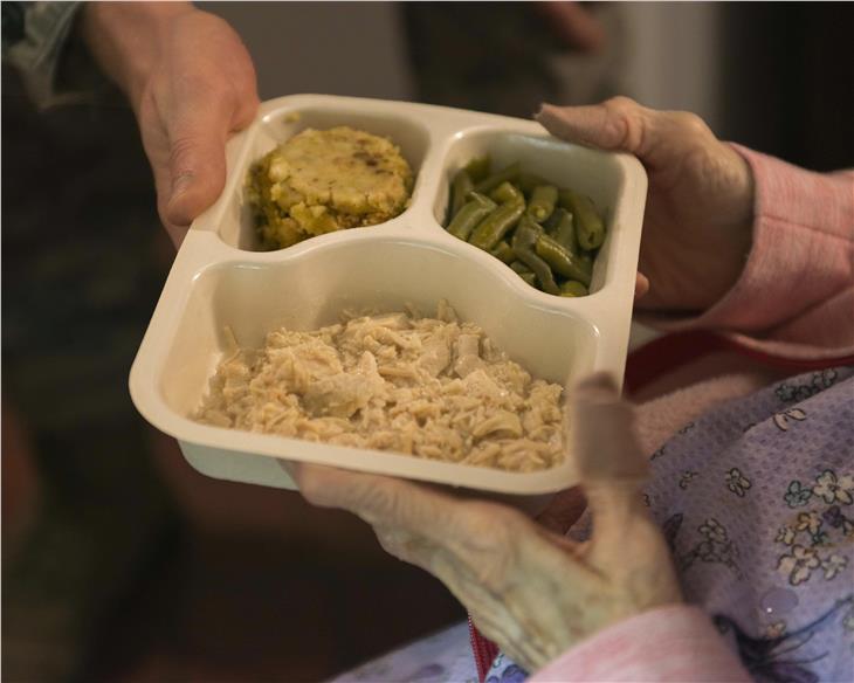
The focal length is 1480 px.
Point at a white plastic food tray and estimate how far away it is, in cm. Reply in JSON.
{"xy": [386, 284], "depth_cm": 62.2}
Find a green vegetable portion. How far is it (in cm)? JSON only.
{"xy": [528, 225], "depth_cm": 63.2}
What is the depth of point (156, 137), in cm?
67.8
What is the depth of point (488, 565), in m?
0.50
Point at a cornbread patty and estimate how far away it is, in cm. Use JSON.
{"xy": [326, 185], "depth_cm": 62.6}
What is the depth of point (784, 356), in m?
0.65
